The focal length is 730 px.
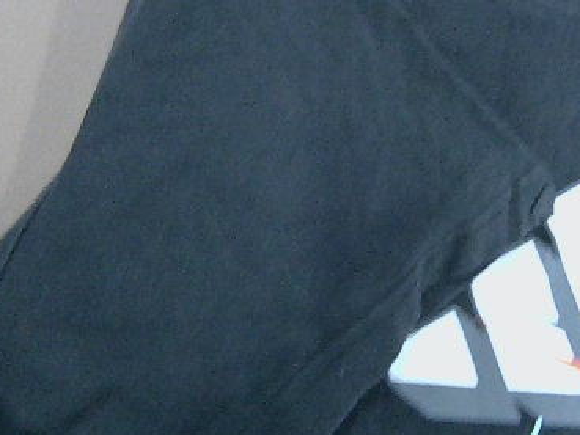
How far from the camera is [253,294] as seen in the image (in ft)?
0.963

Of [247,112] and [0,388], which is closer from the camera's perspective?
[0,388]

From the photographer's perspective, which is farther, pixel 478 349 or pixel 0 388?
pixel 478 349

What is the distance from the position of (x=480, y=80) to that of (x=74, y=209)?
18.9 centimetres

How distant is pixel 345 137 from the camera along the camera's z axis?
0.321m

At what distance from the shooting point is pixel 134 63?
0.312 meters

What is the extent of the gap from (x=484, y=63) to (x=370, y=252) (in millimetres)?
112

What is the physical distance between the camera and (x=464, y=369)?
309 millimetres

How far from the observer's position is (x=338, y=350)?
29.2 cm

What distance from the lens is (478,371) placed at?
31.0cm

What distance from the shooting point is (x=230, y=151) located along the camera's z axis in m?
0.306

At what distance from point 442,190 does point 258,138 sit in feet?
0.274

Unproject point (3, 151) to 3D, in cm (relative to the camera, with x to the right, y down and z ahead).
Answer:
(-10.9, -2.5, 29.3)

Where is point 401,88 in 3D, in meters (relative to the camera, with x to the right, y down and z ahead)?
(0.051, -0.059, 0.331)

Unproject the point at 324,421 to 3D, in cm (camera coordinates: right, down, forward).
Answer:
(1.3, 7.9, 28.3)

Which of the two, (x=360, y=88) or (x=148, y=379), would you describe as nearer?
(x=148, y=379)

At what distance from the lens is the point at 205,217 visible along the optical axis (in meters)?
0.296

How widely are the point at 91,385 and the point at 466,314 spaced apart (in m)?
0.155

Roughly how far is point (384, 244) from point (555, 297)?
0.088 meters

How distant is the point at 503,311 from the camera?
319mm

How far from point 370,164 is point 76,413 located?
15.3 centimetres
